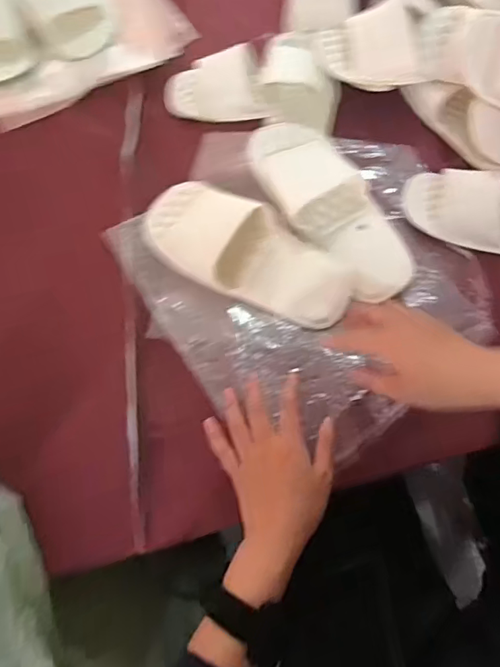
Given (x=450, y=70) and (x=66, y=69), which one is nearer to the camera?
(x=450, y=70)

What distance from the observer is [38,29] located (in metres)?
0.73

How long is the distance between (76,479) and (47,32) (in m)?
0.61

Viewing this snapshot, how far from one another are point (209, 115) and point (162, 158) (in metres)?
0.09

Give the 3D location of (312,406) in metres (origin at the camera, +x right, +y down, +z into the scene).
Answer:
(0.069, 0.068, 0.530)

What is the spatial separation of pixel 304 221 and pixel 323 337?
0.462 feet

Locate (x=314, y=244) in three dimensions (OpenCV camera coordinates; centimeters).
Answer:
(8.0, -10.9, 57.6)

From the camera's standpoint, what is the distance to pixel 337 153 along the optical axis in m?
0.60

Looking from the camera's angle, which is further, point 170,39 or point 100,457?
point 170,39

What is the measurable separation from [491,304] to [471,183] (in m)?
0.14

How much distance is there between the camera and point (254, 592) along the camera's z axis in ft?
1.44

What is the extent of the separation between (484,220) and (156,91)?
481mm

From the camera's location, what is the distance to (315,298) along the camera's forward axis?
56.9 centimetres

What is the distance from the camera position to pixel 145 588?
608mm

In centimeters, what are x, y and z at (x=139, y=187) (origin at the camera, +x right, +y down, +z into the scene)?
(-14.1, -20.2, 68.2)

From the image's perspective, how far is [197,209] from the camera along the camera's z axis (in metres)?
0.60

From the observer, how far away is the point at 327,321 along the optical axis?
0.57 metres

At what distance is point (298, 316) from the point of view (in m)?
0.57

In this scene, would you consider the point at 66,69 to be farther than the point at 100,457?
Yes

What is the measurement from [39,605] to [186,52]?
25.59 inches

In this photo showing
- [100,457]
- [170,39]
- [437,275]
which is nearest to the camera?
[437,275]

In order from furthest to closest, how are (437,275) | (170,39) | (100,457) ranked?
(170,39) → (100,457) → (437,275)

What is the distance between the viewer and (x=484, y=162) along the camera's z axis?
0.55m
